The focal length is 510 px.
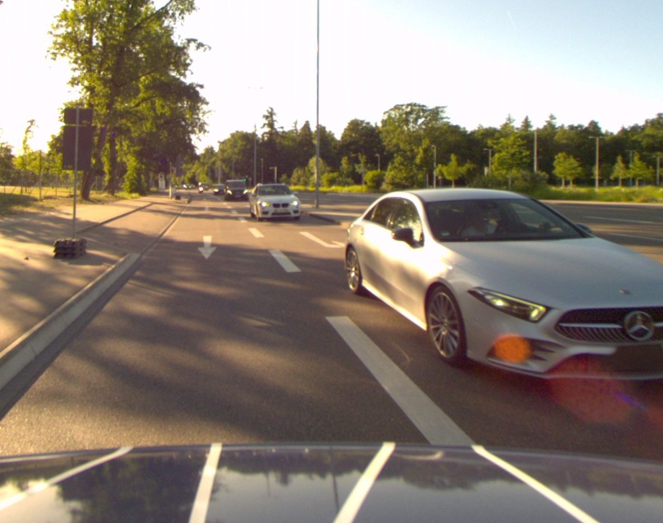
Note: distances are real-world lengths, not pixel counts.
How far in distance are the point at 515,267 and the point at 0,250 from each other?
34.3ft

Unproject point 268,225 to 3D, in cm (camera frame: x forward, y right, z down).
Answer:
(1944, -248, -138)

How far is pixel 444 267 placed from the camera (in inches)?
203

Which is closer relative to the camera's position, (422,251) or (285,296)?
(422,251)

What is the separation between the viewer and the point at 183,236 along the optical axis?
1613 cm

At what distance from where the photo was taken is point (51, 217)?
1909 cm

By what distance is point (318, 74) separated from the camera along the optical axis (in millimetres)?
26798

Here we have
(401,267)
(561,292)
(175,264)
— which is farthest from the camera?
(175,264)

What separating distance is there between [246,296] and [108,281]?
2.39 m

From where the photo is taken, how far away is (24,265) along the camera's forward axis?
8.54 m

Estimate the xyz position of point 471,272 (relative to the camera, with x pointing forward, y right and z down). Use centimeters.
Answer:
(503, 118, 7)

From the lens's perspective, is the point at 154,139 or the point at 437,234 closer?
the point at 437,234

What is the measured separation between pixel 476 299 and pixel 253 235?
11.9 m

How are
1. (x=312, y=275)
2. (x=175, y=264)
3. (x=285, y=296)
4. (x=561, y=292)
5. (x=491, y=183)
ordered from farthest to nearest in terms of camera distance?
1. (x=491, y=183)
2. (x=175, y=264)
3. (x=312, y=275)
4. (x=285, y=296)
5. (x=561, y=292)

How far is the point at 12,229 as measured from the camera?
1444 cm

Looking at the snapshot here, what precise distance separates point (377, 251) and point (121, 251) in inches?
322

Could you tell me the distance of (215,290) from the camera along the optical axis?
26.4ft

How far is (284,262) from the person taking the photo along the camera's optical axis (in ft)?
35.4

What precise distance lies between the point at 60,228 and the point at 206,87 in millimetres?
32812

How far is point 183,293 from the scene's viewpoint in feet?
25.7

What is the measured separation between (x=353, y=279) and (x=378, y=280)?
3.70ft

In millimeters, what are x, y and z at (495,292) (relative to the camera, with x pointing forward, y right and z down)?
(4657, 1272, 219)

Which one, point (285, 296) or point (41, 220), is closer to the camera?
point (285, 296)
